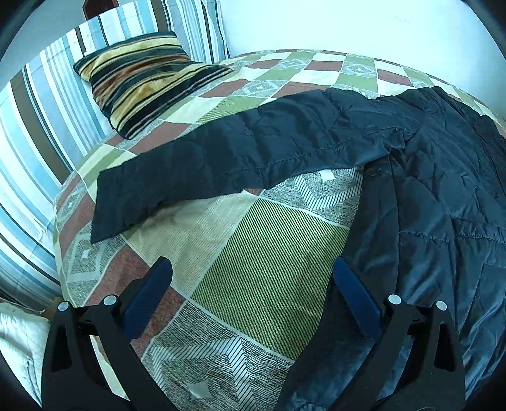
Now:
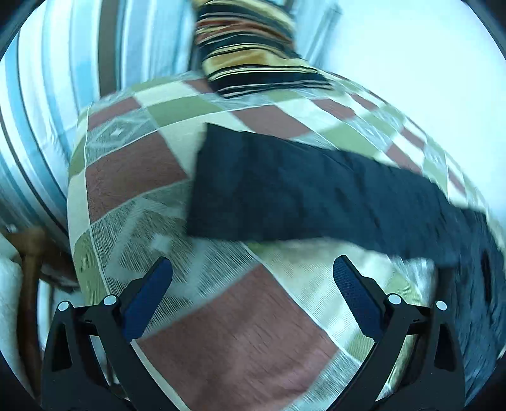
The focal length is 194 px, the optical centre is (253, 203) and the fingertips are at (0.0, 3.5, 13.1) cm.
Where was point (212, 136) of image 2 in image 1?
[103, 178]
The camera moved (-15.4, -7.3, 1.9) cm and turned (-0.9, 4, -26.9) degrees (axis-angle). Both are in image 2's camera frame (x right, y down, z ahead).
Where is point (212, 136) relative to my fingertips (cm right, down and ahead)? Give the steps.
Same point in image 1: (103, 178)
Lens distortion: too large to triangulate
Depth ≈ 18.3 cm
Right of the camera ≈ -4.2 cm
Down from the camera ≈ -6.8 cm
From the fingertips = (right, down, depth) - fingertips = (-4.2, -6.8, 18.3) - (0.0, 3.5, 13.1) = (-4.2, -10.3, 5.2) cm
Between the fingers? no
